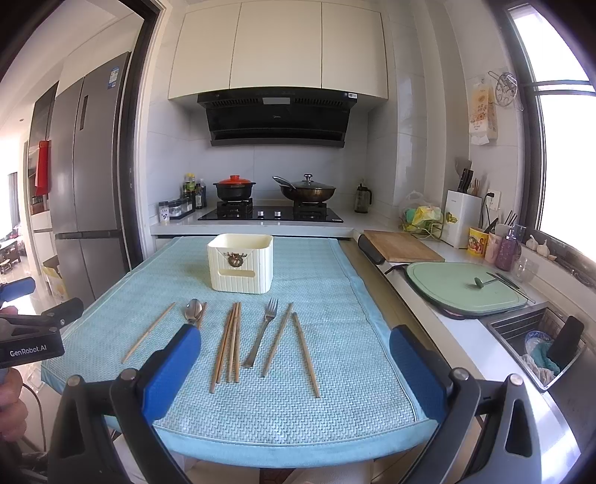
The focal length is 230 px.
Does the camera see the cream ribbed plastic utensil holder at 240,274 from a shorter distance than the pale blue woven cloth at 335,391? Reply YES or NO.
NO.

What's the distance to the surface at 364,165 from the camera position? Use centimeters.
It's about 146.2 centimeters away.

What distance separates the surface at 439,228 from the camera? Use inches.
35.7 inches.

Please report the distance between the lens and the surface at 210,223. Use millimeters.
It's about 1048 millimeters away.

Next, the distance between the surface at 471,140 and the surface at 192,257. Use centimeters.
I'd say 137.5 centimeters.

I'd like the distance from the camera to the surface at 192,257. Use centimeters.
The camera is 79.0 centimeters from the surface at 192,257.

